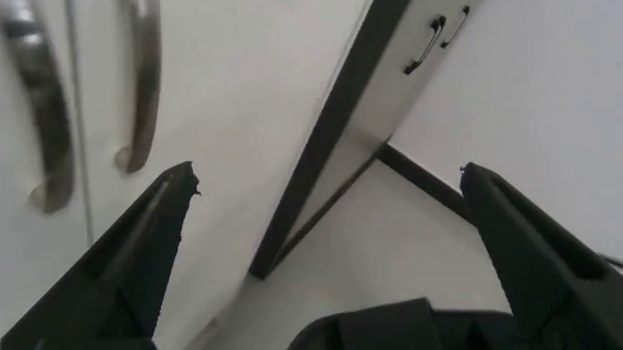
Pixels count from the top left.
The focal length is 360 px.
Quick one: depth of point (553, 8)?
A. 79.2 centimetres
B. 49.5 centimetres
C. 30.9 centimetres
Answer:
A.
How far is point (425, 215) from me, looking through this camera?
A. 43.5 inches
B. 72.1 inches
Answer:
A.
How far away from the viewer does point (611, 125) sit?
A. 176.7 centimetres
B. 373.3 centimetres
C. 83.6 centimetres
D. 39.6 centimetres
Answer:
C.
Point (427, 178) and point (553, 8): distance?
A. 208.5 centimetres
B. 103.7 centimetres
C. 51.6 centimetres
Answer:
C.
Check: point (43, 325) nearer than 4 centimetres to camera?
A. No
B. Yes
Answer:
A.
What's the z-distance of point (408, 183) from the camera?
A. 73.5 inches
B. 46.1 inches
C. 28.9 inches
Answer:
B.
